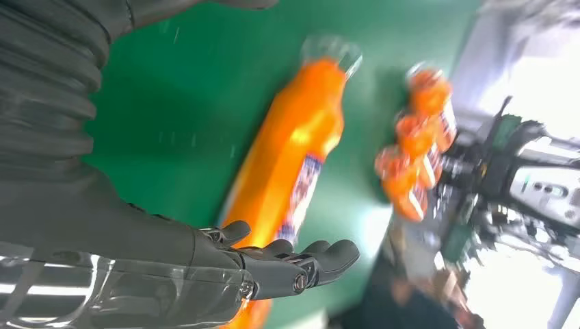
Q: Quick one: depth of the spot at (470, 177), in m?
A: It's roughly 0.755 m from the lens.
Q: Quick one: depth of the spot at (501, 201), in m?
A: It's roughly 0.706 m from the lens.
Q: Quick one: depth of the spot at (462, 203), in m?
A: It's roughly 0.782 m from the lens.
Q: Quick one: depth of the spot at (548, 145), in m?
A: It's roughly 0.678 m from the lens.
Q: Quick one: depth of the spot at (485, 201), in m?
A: It's roughly 0.735 m from the lens.
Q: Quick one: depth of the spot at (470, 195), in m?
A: It's roughly 0.761 m from the lens.
